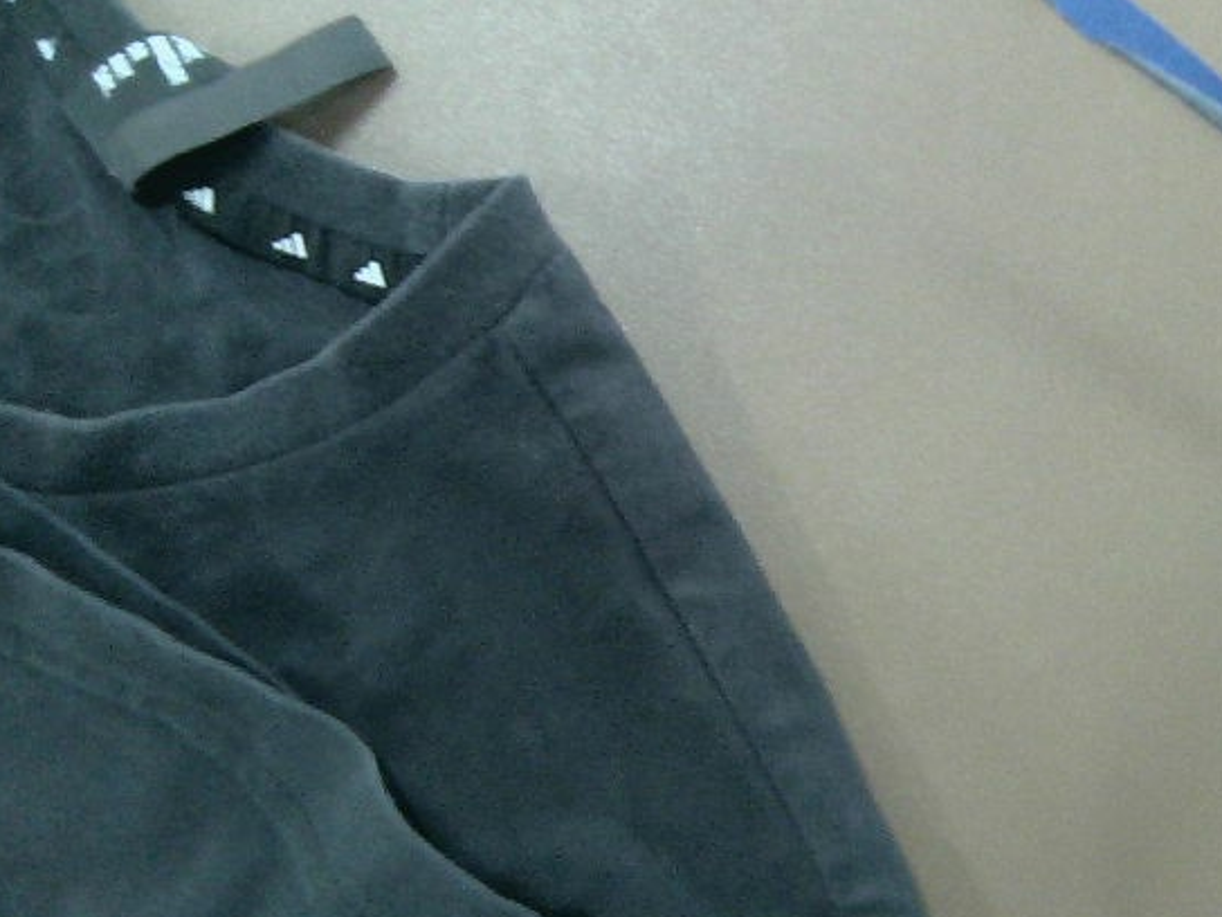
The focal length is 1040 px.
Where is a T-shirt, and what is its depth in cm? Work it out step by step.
Position in the image: (308, 410)
Edges: (226, 771), (590, 282)
Size in the image = √((590 - 226)² + (771 - 282)²) = 610 px
Actual size ≈ 10.4 cm
Depth = focal length × actual size / size in the image = 1040 × 10.4 / 610 = 17.7 cm
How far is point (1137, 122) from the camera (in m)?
0.171
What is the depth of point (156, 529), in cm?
18.5
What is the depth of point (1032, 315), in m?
0.169
